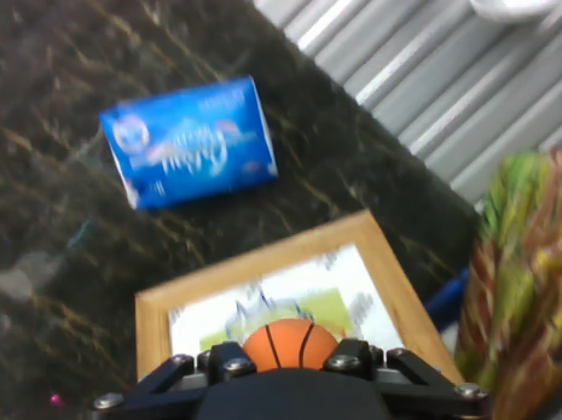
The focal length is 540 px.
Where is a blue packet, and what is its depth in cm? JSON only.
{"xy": [190, 141], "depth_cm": 48.4}
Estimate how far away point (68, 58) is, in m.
0.51
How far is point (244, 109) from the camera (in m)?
0.49
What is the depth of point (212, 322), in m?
0.53
